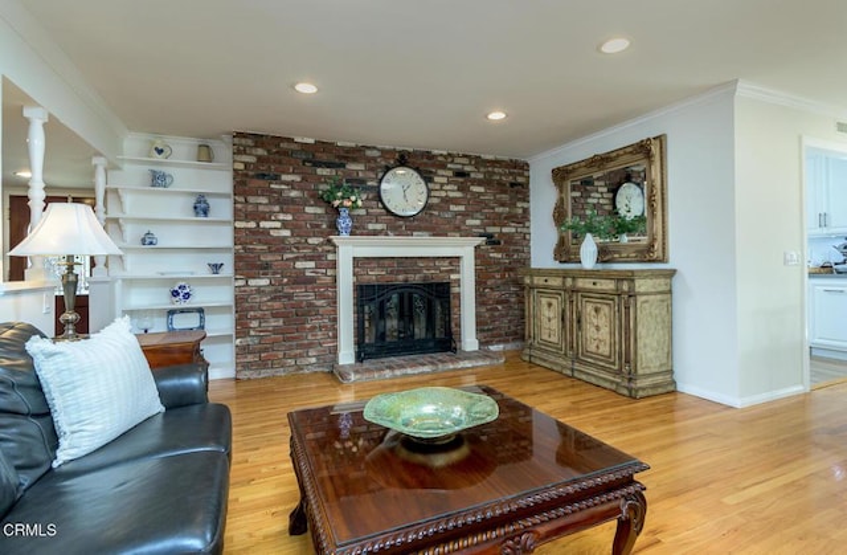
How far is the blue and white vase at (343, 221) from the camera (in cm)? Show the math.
Edges: (344, 207), (344, 236)
True span ≈ 30.4 cm
Span in pixels = 236 − 207 = 29 px
Focal length ≈ 430 px
Distance = focal length × true span / span in pixels = 430 × 30.4 / 29 = 450.8 cm
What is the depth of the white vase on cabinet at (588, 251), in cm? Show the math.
Edges: (588, 232), (588, 269)
True span ≈ 35.6 cm
Span in pixels = 269 − 232 = 37 px
Distance = focal length × true span / span in pixels = 430 × 35.6 / 37 = 413.7 cm
